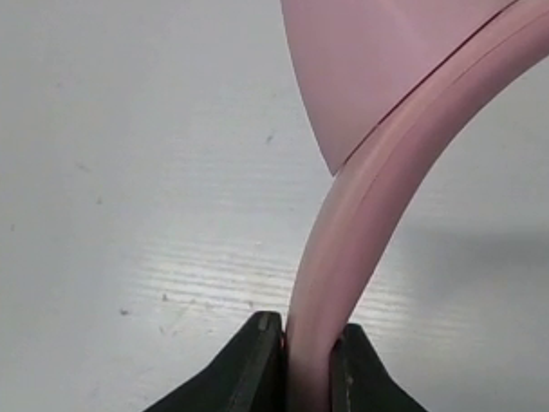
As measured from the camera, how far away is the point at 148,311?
41.3cm

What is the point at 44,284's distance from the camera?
430mm

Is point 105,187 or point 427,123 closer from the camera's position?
point 427,123

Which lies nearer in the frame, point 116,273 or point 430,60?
point 430,60

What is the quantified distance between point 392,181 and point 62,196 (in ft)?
1.152

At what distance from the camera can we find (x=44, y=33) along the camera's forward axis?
0.466 metres

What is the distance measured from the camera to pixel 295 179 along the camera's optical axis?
0.411 metres

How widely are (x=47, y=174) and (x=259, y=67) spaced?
0.471 ft

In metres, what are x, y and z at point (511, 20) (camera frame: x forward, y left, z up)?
(0.119, -0.040, 0.031)

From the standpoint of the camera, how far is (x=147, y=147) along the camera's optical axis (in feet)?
1.427

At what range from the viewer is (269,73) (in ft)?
1.406

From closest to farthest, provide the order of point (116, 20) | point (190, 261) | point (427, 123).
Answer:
point (427, 123) → point (190, 261) → point (116, 20)

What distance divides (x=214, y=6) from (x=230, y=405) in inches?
15.00

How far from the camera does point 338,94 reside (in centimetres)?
13.3

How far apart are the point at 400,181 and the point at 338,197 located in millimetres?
11

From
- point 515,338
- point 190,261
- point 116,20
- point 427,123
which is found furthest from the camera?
point 116,20

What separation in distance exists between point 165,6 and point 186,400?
38.8cm

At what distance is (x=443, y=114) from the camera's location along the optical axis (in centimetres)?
11.9

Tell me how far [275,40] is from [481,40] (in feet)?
1.059

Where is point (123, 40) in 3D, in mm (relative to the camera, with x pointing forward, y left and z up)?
(453, 92, 101)

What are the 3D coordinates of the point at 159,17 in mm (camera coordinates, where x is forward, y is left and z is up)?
(452, 70, 116)

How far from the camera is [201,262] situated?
413 millimetres

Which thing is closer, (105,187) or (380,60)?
(380,60)
